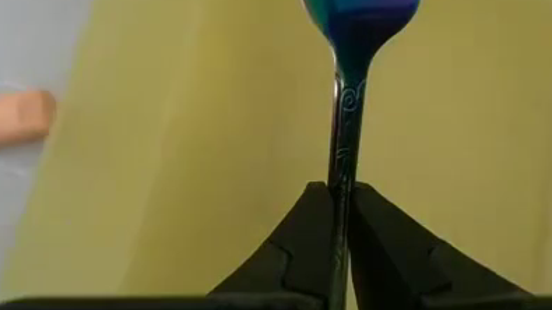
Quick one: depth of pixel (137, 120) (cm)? 18.6
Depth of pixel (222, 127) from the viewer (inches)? 7.3
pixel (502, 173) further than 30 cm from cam no
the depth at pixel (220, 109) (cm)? 18.5
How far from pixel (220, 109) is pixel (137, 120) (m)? 0.034
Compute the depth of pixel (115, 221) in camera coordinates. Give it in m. 0.182
